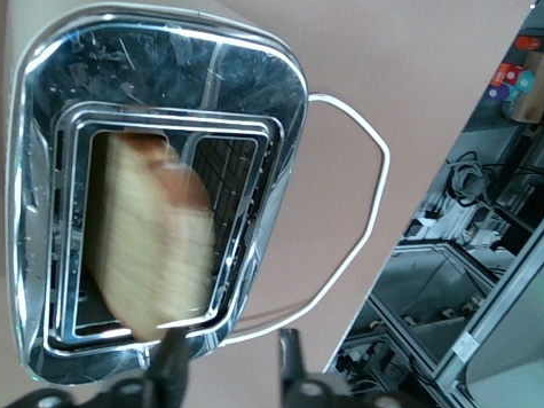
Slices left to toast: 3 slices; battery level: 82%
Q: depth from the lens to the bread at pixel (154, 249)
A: 21.5 centimeters
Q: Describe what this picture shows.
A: A slice of bread is at the slots of a shiny metal toaster with a white cord, on a pale surface, with the dark tips of a gripper at the bottom edge and metal framing and cables in the background.
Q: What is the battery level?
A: The battery level is 82%.
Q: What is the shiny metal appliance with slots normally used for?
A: Toasting bread
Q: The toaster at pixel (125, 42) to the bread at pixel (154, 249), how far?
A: 9.5 centimeters
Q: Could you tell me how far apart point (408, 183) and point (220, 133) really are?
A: 47.3 centimeters
